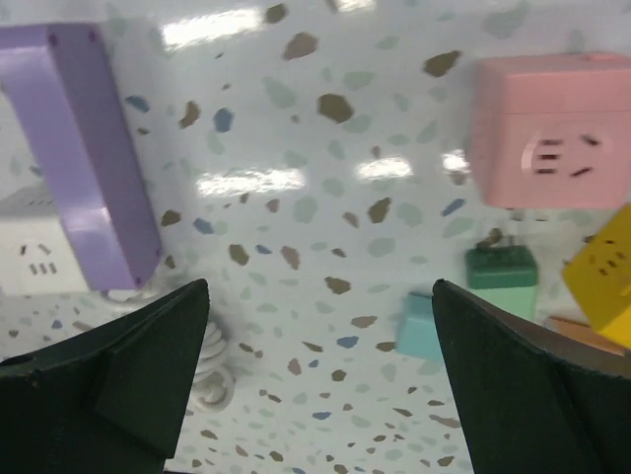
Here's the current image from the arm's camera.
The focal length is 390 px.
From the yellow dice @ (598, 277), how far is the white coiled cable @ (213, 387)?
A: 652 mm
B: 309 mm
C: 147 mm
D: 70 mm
B

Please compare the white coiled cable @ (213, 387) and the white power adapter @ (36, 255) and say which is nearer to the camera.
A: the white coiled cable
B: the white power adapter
B

